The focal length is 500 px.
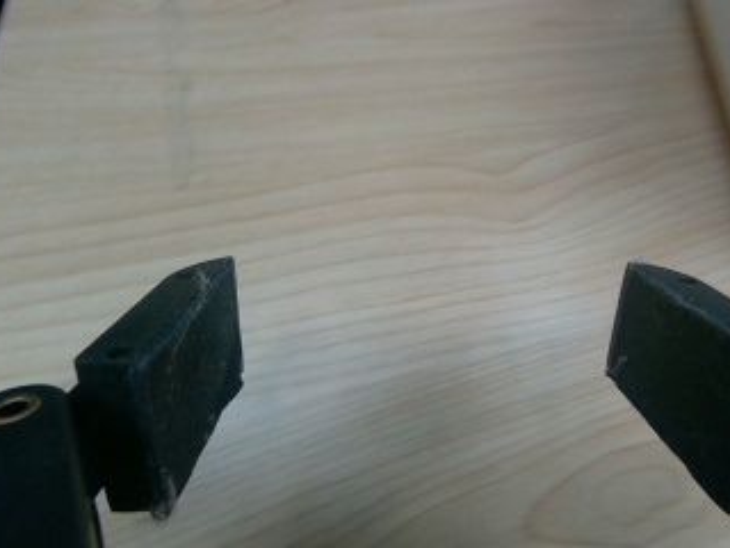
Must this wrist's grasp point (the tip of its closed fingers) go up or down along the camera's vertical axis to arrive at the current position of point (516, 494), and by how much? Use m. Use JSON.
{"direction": "down", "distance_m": 0.048}

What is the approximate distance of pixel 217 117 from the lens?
211mm

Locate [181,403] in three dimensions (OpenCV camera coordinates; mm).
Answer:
(-28, 19, 75)

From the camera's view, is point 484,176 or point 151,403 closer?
point 151,403

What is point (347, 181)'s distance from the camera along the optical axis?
190 mm

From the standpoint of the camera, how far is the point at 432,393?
14.0 cm

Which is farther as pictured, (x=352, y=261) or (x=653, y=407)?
(x=352, y=261)

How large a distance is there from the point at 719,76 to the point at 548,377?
19.0cm

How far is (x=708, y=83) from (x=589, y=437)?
0.670 ft

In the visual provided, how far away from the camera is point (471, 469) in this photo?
12.7cm

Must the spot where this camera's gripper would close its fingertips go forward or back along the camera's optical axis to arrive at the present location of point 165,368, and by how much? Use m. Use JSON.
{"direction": "back", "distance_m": 0.042}

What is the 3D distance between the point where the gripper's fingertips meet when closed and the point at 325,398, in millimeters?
44

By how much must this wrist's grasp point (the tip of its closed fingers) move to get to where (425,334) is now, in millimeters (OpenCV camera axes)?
(5, 11, 38)

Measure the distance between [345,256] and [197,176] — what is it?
6.8 cm

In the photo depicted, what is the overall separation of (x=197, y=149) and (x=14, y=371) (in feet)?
0.332

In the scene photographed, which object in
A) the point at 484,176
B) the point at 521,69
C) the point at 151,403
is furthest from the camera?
the point at 521,69

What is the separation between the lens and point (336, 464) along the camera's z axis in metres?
0.128

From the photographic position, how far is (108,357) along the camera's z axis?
2.64 inches

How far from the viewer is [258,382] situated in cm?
14.1

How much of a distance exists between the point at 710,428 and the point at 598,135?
168 millimetres

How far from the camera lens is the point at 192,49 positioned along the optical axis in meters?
0.242

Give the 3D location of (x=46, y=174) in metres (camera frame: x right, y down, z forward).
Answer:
(-0.120, -0.037, 0.189)

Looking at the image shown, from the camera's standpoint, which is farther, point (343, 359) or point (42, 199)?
point (42, 199)

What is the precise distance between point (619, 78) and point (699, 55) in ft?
0.186

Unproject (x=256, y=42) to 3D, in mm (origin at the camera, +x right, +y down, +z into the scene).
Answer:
(-54, -115, 247)

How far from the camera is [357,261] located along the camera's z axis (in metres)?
0.167

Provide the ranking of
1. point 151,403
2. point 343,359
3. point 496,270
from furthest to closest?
point 496,270 → point 343,359 → point 151,403
